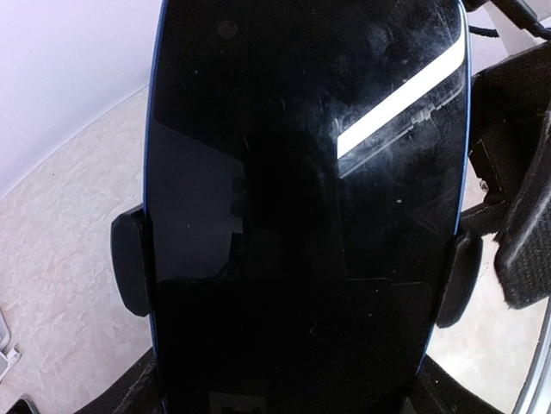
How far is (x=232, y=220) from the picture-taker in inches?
2.44

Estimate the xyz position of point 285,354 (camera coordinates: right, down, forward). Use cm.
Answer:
(0.2, 3.4, 6.6)

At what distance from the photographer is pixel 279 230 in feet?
0.202

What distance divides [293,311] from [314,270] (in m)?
0.011

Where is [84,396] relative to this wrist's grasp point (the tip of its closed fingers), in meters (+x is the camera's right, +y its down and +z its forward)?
(-0.183, 0.128, 0.116)

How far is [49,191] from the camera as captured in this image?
1.204 feet

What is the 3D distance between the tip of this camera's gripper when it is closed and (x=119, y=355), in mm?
224

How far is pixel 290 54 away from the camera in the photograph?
5.6 cm

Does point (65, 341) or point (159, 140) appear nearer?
point (159, 140)

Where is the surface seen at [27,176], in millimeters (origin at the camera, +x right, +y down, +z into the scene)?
(-422, -53, 393)

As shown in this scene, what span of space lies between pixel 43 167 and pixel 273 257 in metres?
0.518

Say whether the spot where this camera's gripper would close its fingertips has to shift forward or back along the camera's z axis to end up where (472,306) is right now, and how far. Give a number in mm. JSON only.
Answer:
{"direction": "forward", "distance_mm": 153}

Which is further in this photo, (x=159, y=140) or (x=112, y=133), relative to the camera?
(x=112, y=133)

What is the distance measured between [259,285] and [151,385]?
48 millimetres

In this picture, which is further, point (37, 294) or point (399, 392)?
point (37, 294)

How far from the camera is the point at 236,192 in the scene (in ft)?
0.201

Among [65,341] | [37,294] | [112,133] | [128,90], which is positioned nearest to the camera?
[65,341]

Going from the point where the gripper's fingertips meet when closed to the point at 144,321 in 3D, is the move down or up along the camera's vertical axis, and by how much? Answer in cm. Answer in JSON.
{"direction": "down", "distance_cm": 5.7}

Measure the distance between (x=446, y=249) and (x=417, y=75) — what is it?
0.126 ft

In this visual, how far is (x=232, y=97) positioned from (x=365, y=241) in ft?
0.130

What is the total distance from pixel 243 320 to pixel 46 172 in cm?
49.7

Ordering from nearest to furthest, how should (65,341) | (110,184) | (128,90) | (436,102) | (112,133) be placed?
(436,102)
(65,341)
(110,184)
(112,133)
(128,90)

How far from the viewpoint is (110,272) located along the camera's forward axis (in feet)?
0.948

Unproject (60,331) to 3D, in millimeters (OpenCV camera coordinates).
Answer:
(-229, 131, 248)

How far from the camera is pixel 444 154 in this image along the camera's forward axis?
2.26 inches

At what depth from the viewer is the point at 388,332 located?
0.063 meters

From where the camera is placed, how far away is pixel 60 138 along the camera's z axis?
0.448 m
